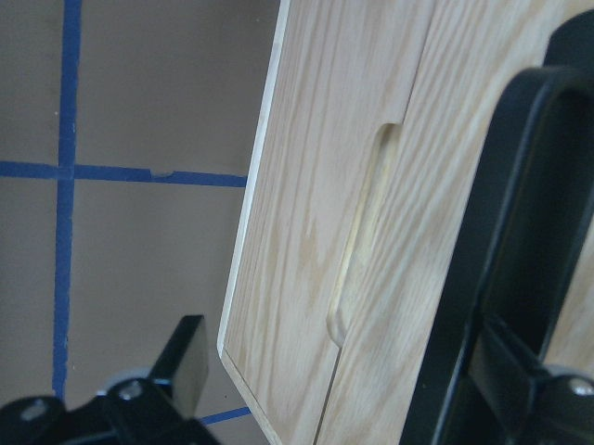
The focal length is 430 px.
Pixel (93, 50) and pixel (581, 376): which of them is farther from the lens? -> Pixel (93, 50)
What's the range from the camera to pixel (18, 312)? -> 0.295 m
Quick one: depth of pixel (64, 350)? -> 0.319 m
Compare pixel (26, 137) with pixel (345, 350): which one is closer to the camera? -> Pixel (345, 350)
i need the depth for pixel (341, 409) -> 0.229 m
I need the actual distance from pixel (64, 350) to pixel (26, 137), not the on-screen one. -> 0.157 m
